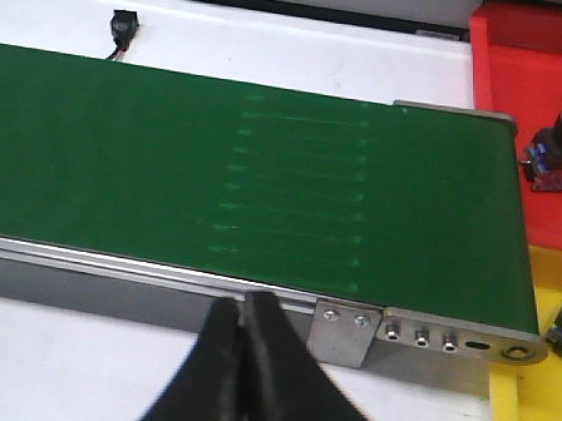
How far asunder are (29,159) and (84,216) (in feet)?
0.18

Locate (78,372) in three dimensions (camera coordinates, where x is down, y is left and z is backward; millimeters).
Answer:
(93, 116, -355)

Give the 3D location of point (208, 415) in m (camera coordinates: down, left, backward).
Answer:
(0.024, 0.009, -0.075)

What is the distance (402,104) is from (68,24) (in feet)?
1.03

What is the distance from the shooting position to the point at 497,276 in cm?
33.5

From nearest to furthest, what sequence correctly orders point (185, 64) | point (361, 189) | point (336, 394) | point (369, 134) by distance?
point (336, 394), point (361, 189), point (369, 134), point (185, 64)

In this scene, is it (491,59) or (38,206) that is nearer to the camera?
(38,206)

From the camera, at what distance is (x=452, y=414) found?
1.189 feet

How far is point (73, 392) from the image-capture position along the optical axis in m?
0.35

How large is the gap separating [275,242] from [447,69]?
0.29m

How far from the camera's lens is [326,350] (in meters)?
0.36

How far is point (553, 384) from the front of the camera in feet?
1.24

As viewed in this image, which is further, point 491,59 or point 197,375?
point 491,59

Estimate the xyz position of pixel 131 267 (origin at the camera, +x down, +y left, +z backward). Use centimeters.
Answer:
(3.0, 7.9, -32.2)

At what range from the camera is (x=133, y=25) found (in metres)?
0.53

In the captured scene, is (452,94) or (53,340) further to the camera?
(452,94)

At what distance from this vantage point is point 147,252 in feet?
1.06

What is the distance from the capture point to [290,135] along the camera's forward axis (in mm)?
381

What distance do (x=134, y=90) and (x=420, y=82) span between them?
0.25 m

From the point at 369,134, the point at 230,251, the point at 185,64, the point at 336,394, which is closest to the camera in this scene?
the point at 336,394

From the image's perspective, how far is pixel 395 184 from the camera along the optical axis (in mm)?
365

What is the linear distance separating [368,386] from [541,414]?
0.10 m

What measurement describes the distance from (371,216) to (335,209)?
20mm
